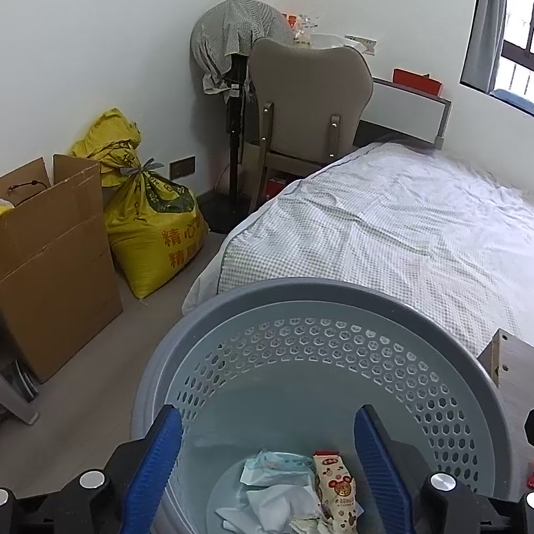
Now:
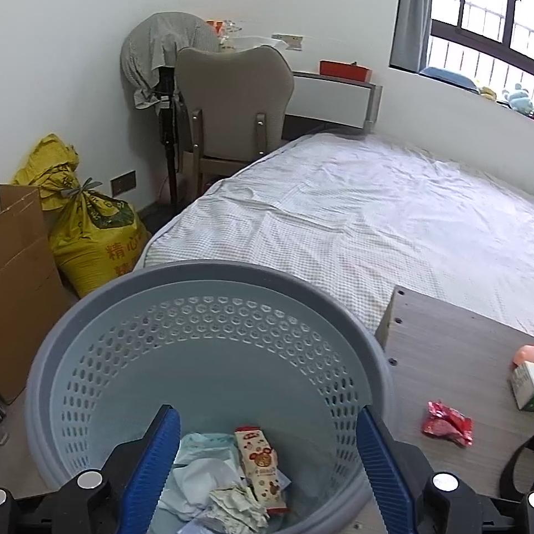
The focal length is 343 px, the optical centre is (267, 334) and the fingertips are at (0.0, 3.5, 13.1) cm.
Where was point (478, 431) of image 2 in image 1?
out of view
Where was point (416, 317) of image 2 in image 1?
[519, 365]
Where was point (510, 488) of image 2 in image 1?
out of view
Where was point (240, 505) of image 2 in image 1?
out of view
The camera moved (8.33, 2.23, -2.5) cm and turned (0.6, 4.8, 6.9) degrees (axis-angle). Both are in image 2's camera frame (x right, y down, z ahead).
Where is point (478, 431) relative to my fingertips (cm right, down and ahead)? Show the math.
In image 1: out of view, so can't triangulate
Depth by eye ≈ 23.2 cm
Right of the camera ≈ 17.1 cm
Down from the camera ≈ 7.9 cm
Offset = (right, down, depth) − fingertips = (17.1, 7.9, 23.2) − (0.0, 3.5, 13.1) = (17.1, 4.4, 10.1) cm
If I closed now, would that point be between the fingertips? no
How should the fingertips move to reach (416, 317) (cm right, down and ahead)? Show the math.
In image 1: (519, 365)
Lens distortion: too large to triangulate
Depth by eye ≈ 32.4 cm
Right of the camera ≈ 15.1 cm
Down from the camera ≈ -1.8 cm
Offset = (right, down, depth) − fingertips = (15.1, -1.8, 32.4) − (0.0, 3.5, 13.1) = (15.1, -5.3, 19.3) cm
If I closed now, would that point be between the fingertips? no
